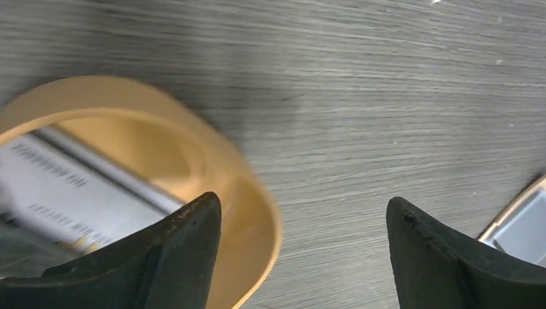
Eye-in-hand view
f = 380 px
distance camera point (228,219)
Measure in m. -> Close to 0.179 m.
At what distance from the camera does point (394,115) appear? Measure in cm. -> 19.4 cm, roughly.
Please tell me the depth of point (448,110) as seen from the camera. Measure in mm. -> Estimated at 206 mm.
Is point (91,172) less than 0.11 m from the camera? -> no
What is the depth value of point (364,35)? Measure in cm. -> Close to 16.5 cm.
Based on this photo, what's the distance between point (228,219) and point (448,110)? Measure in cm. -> Close to 13.5 cm.
